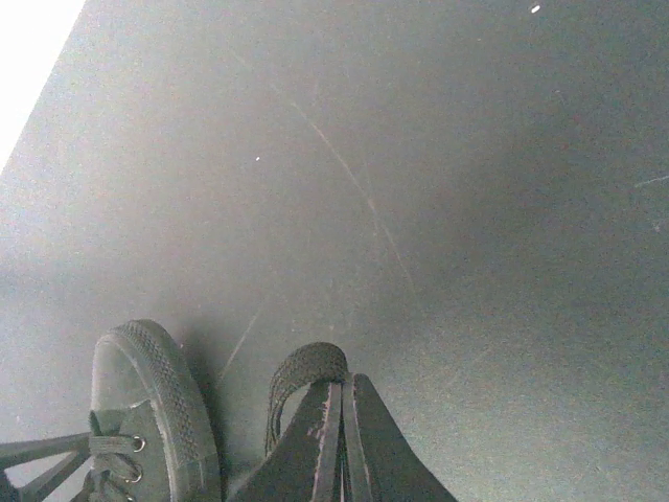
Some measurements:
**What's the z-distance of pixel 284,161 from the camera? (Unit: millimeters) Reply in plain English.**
236mm or so.

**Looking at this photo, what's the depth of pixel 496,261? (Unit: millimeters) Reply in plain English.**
I'd estimate 157mm.

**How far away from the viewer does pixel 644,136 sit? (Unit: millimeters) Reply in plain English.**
132mm from the camera.

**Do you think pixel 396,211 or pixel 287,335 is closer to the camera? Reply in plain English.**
It's pixel 396,211.

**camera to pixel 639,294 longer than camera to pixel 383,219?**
No.

